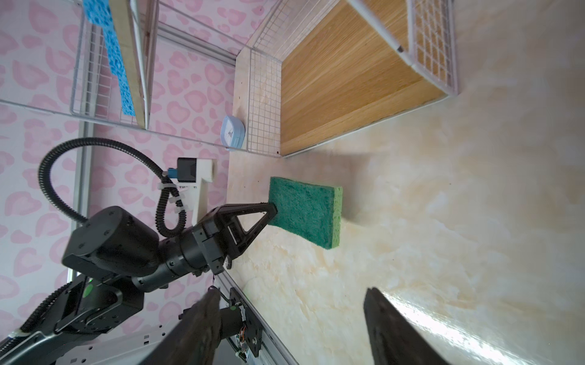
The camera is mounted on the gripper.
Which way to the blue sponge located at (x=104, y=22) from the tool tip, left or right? left
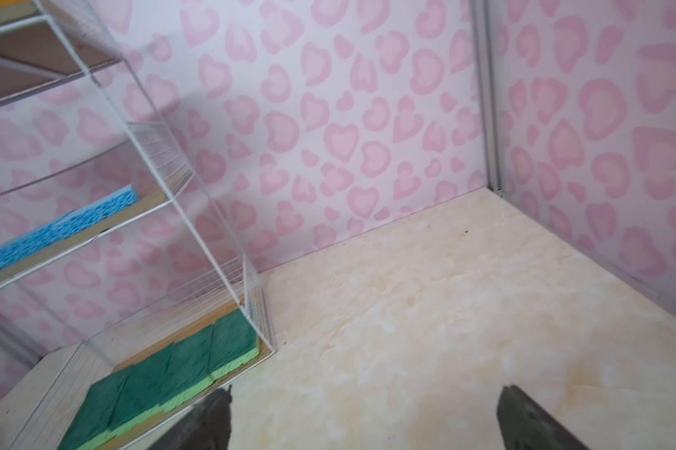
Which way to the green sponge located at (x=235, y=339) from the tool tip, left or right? left
